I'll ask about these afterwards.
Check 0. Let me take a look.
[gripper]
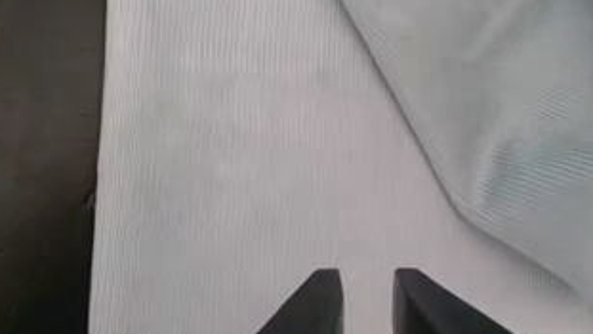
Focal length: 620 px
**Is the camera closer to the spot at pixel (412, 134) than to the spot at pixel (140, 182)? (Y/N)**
N

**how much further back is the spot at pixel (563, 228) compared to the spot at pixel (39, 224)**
Something like 0.030 metres.

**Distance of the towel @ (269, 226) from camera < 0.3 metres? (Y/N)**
Y

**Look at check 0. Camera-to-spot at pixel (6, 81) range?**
Maybe 0.133 metres.

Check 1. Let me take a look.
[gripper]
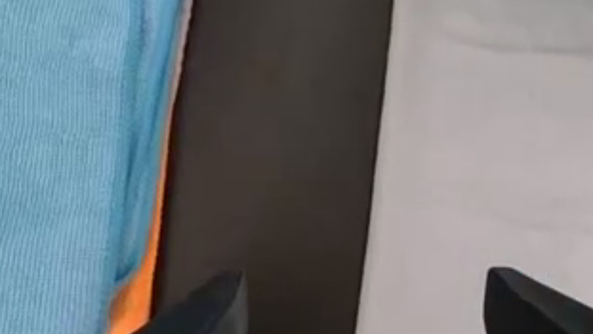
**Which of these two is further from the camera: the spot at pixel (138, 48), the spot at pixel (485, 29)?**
It would be the spot at pixel (485, 29).

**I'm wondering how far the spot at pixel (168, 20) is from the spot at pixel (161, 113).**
Looks like 0.041 metres.

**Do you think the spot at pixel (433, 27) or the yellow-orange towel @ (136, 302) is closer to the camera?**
The yellow-orange towel @ (136, 302) sits closer.

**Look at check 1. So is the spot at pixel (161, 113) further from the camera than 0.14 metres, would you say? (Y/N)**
Y

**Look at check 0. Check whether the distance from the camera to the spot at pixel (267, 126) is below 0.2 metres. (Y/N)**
Y

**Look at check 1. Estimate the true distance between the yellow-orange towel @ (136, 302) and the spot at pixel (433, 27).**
Roughly 0.195 metres.

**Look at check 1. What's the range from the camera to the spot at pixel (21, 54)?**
Close to 0.260 metres.

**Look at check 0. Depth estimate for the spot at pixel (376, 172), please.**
I'd estimate 0.158 metres.

